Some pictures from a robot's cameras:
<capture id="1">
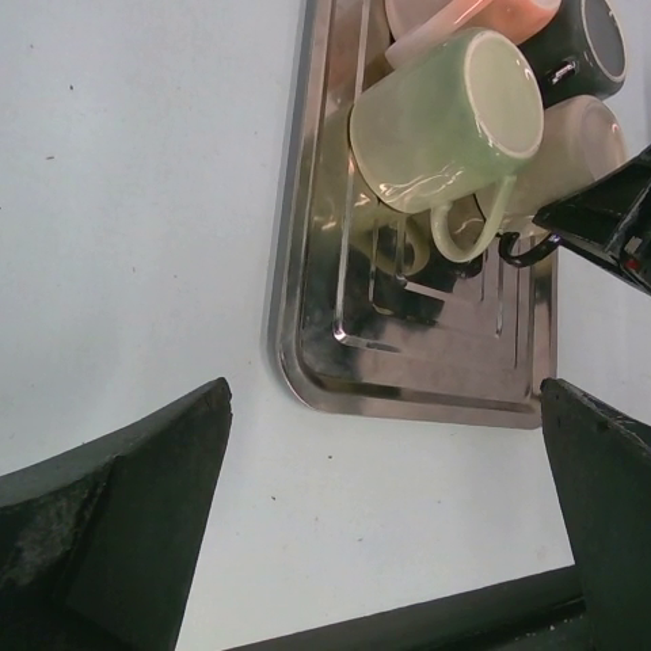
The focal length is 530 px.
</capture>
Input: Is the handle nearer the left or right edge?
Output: Right
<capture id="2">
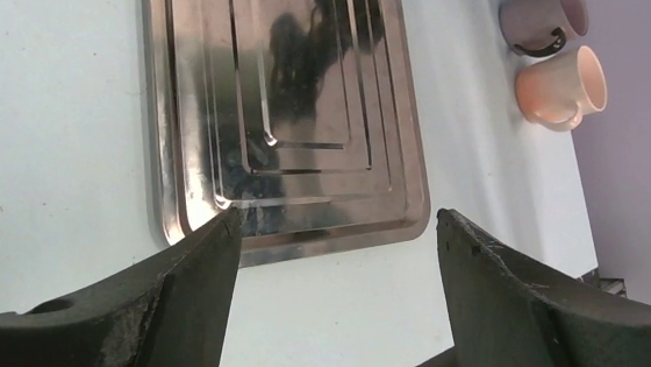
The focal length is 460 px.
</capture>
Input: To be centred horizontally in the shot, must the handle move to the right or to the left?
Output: Left
